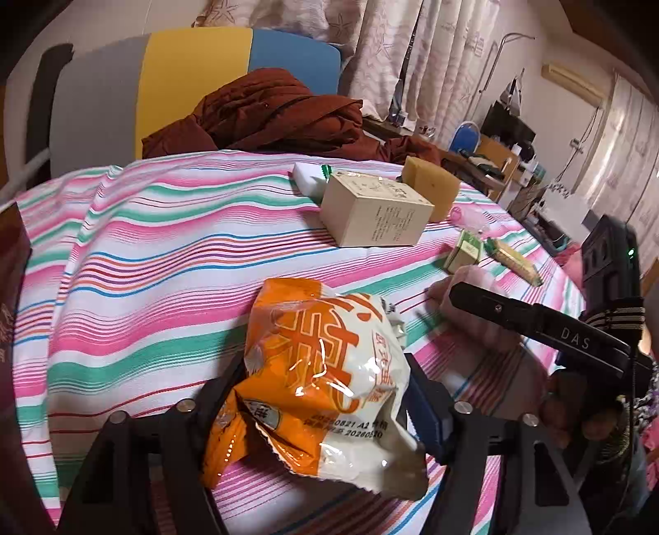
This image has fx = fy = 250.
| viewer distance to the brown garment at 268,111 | 29.9 cm |
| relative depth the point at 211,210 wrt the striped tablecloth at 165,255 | 5.2 cm |
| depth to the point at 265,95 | 33.2 cm |
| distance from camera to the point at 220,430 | 6.8 cm |
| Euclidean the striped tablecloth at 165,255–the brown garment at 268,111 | 28.0 cm |
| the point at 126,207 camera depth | 15.7 cm |
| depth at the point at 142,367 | 9.6 cm |
